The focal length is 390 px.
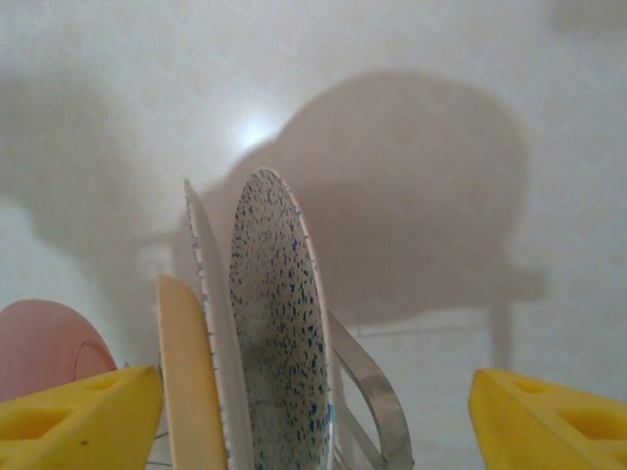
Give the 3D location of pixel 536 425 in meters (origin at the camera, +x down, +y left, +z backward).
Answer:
(0.033, -0.039, -0.067)

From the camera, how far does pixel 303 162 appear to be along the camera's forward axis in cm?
38.9

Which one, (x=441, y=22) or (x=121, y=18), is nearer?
(x=441, y=22)

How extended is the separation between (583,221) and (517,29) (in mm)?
181

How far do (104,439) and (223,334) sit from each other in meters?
0.104

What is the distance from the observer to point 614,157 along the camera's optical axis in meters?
0.326

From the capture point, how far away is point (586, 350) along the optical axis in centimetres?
40.7

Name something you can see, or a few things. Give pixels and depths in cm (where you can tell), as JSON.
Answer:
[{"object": "blue-speckled plate", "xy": [279, 332]}, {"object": "orange plate", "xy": [186, 382], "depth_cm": 15.4}]

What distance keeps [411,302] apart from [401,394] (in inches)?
5.62

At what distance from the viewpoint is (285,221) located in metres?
0.226

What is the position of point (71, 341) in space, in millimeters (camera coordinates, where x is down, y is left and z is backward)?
(67, 157, -247)

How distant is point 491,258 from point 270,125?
0.258m

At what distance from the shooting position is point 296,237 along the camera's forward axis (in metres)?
0.206

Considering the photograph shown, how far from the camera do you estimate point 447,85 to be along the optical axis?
332mm

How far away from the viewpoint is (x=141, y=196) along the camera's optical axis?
0.454 meters

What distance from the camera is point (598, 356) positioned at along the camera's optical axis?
407 millimetres

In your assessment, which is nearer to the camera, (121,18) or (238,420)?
(238,420)

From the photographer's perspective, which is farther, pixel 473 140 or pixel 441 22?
pixel 473 140
